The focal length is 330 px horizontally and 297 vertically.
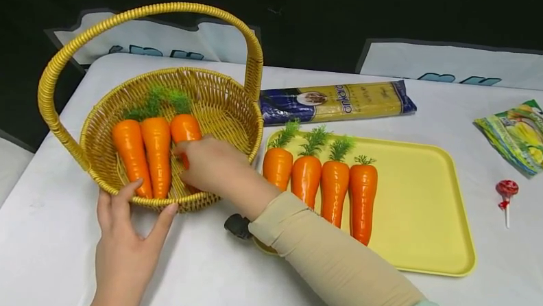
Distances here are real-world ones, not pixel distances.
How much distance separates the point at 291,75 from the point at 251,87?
18.2 centimetres

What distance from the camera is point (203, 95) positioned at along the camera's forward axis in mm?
579

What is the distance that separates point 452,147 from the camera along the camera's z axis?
1.877 feet

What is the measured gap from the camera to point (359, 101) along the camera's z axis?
1.907ft

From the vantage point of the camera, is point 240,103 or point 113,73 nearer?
point 240,103

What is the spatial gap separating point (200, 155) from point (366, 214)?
0.803ft

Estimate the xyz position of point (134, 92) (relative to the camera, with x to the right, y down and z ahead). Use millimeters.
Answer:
(-221, -110, 536)

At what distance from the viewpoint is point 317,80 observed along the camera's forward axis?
2.129 feet

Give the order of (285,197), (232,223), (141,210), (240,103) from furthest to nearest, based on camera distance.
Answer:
(240,103)
(141,210)
(232,223)
(285,197)

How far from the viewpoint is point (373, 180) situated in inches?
19.53

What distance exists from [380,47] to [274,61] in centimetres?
19.7

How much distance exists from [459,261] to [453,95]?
34.3 cm

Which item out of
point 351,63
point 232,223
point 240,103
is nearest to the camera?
point 232,223

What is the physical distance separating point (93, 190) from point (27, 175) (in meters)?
0.11

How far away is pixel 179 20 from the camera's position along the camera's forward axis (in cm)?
53.6

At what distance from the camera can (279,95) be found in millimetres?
589

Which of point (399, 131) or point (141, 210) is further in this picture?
point (399, 131)

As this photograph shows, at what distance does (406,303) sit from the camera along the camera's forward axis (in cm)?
30.8

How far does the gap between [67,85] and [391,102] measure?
0.59 meters

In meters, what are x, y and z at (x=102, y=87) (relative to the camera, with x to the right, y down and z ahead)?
(-0.308, -0.134, 0.602)

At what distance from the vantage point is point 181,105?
0.56m

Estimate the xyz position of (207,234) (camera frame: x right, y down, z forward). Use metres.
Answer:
(-0.087, 0.122, 0.478)

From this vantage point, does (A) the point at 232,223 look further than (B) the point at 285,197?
Yes
